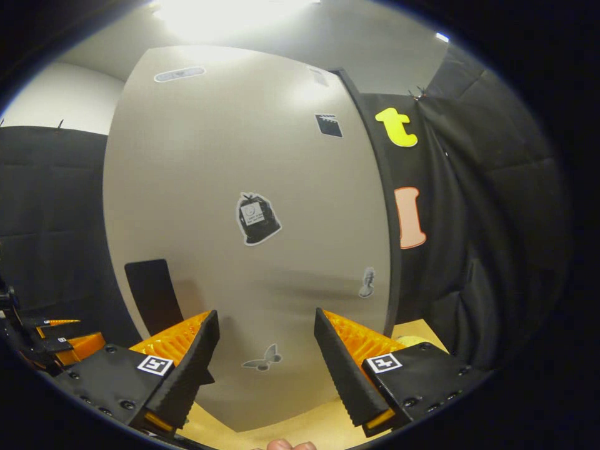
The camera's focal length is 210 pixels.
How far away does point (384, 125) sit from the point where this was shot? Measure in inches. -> 32.6 in
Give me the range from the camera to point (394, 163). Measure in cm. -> 82.3 cm
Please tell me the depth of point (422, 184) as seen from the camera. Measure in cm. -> 82.6 cm
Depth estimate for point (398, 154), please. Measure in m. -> 0.825 m
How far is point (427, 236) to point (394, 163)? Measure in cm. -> 41.2 cm
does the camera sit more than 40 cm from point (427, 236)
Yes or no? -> Yes
